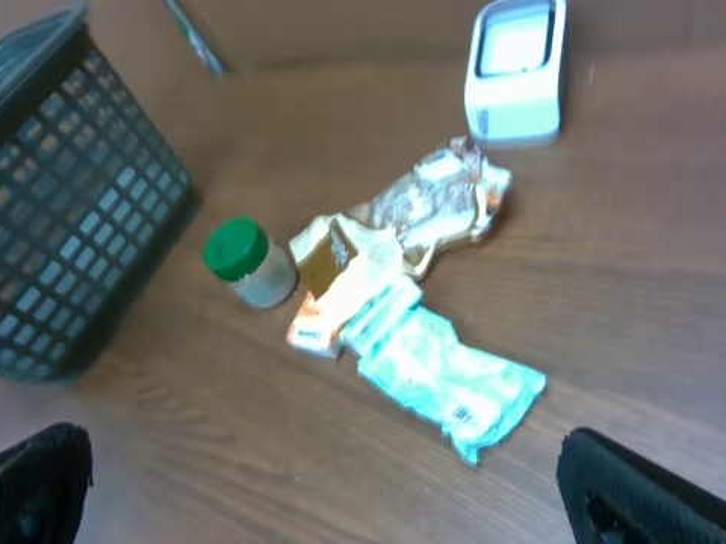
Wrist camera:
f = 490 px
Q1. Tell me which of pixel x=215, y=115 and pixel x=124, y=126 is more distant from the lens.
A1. Pixel x=215, y=115

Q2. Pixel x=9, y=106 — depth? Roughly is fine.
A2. 450 mm

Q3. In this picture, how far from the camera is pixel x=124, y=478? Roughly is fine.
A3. 478 mm

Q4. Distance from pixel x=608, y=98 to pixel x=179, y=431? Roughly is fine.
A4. 543 mm

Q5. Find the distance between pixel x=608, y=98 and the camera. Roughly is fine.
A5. 501 mm

